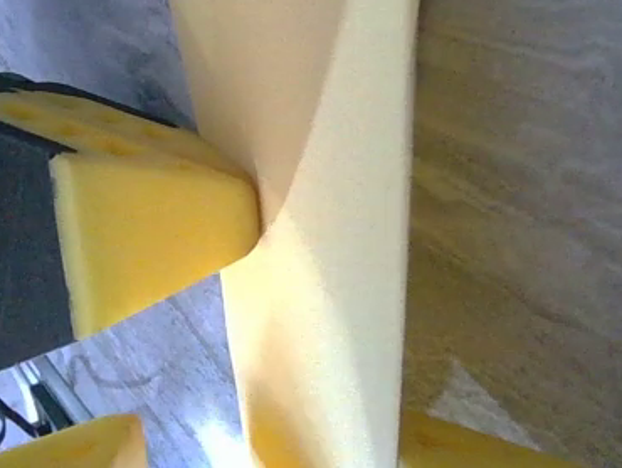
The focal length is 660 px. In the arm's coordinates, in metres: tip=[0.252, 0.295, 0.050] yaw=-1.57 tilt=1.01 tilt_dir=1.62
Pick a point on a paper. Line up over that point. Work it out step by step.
Paper: pixel (340, 293)
Going straight down, the gripper lands at: (386, 373)
Offset right in the image ≈ -0.014 m
Offset up in the image ≈ 0.007 m
Image right, in the arm's axes = (cos(yaw), sin(yaw)) = (cos(-1.57), sin(-1.57)) = (0.001, -1.000)
Image up, in the arm's axes = (-sin(yaw), cos(yaw)) = (1.000, 0.001)
Move = offset right × image right + offset up × image up = -0.014 × (0.001, -1.000) + 0.007 × (1.000, 0.001) = (0.007, 0.014) m
Goal = tip + move = (0.252, 0.295) + (0.007, 0.014) = (0.259, 0.309) m
Length of the move = √(0.007² + 0.014²) = 0.016 m
Lined up to begin with (within 0.02 m)? 0.016 < 0.02, so yes
